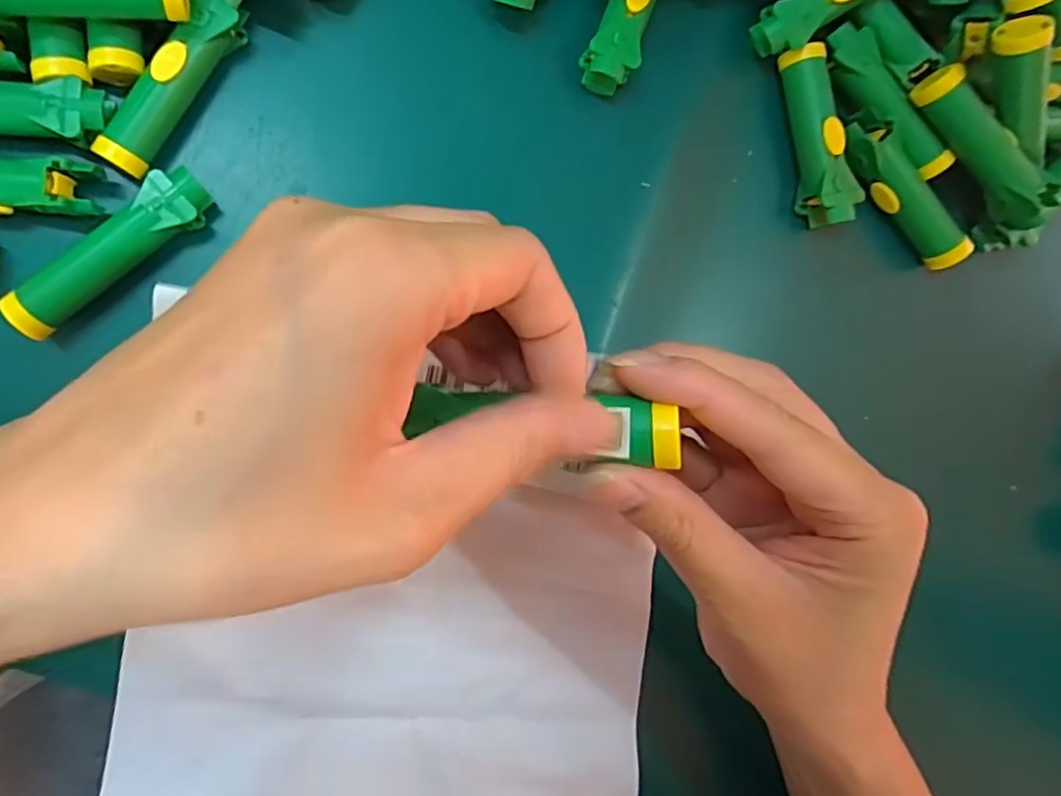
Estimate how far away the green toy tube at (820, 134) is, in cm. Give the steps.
Opposite edges: (789, 51), (835, 224)
Real size ~ 8.2 cm
Size in pixels = sqrt((835 - 789)**2 + (224 - 51)**2) = 179 px
Focal length ~ 640 px
Depth = focal length * real size / size in pixels = 640 * 8.2 / 179 = 29.3 cm
